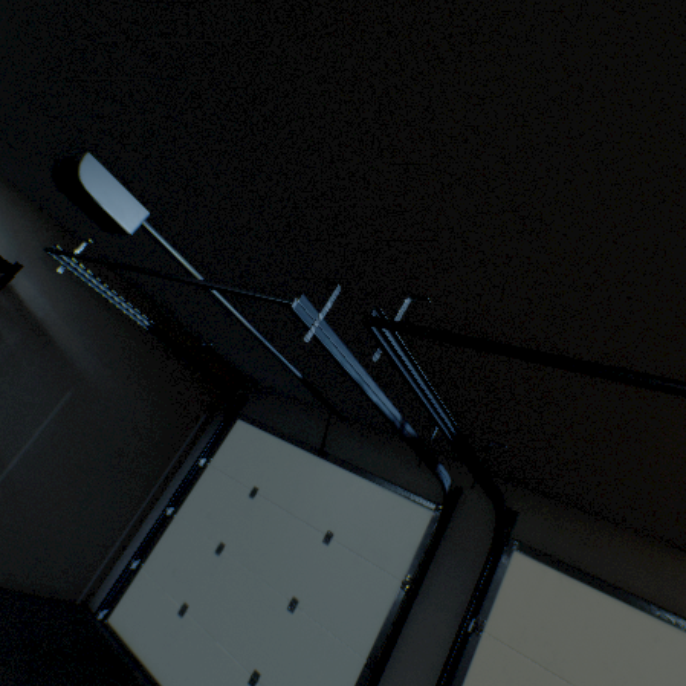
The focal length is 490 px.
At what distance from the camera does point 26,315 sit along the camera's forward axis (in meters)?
3.68

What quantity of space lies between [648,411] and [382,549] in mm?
2370

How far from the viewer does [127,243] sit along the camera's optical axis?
3.22 metres

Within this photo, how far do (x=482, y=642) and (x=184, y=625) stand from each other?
2360mm

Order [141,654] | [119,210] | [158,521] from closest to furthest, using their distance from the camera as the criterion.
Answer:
[119,210], [141,654], [158,521]

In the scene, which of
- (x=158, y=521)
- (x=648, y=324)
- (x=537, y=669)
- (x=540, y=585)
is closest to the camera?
(x=648, y=324)

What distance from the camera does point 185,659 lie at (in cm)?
379

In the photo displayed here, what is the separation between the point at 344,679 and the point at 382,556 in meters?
0.77

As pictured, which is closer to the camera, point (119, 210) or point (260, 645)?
point (119, 210)

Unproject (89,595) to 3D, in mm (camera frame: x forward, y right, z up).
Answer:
(4529, -2288, -2275)

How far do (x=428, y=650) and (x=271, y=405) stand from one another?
8.39ft

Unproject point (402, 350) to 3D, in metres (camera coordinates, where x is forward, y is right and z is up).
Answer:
(1.89, 0.23, -0.03)

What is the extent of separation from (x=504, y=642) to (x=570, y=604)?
45 cm

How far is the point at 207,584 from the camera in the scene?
13.3 ft

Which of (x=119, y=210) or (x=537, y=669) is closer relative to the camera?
(x=119, y=210)

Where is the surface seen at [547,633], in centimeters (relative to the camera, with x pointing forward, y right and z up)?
(284, 119, -168)

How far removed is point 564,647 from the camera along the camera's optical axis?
2.77 m

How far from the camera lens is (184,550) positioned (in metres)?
4.36

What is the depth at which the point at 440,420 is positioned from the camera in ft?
7.42

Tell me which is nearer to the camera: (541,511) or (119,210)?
(119,210)

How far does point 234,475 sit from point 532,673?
282cm

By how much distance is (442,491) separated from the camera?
142 inches

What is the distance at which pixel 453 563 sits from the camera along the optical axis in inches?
130
